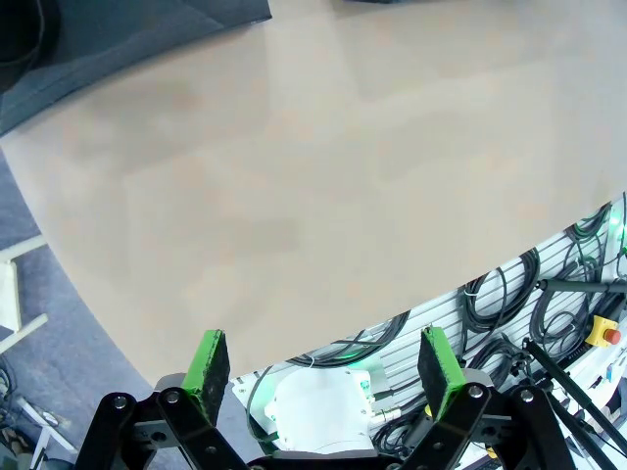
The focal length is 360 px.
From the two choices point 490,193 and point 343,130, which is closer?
point 343,130

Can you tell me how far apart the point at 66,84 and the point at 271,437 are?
595 millimetres

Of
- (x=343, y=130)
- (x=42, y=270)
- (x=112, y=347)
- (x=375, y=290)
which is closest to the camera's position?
(x=343, y=130)

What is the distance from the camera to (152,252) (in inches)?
10.63

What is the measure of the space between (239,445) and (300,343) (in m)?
1.517

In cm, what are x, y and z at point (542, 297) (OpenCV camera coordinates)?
(47.1, 12.3, 61.6)

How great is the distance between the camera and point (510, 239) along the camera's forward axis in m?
0.347

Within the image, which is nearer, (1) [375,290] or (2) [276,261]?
(2) [276,261]

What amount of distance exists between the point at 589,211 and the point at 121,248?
530 mm

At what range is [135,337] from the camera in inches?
11.74

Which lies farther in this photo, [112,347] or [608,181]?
[112,347]

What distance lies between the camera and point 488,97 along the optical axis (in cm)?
27.4

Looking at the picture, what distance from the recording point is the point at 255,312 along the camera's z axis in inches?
12.32

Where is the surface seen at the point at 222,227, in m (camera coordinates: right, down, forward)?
(-0.072, -0.008, 0.275)

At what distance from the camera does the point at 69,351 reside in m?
1.288

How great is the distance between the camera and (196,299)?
29.5 cm

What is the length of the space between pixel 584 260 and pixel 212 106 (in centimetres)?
76.6

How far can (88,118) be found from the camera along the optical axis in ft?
0.711

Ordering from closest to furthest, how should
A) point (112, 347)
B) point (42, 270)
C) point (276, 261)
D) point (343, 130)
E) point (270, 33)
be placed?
point (270, 33)
point (343, 130)
point (276, 261)
point (42, 270)
point (112, 347)

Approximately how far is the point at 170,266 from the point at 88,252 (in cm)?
7.5

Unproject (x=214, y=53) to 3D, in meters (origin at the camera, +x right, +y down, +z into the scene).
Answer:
(-0.070, -0.130, 0.220)

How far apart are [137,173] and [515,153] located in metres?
0.339

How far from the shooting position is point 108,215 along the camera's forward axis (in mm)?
250
